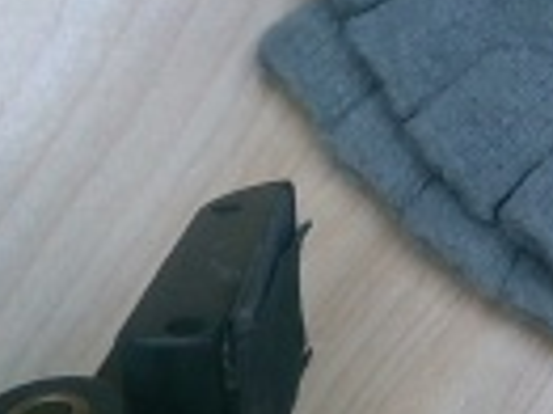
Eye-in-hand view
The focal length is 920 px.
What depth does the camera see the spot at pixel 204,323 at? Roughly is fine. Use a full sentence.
Looking through the camera, the spot at pixel 204,323 is about 0.08 meters away.
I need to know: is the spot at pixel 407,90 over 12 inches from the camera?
no
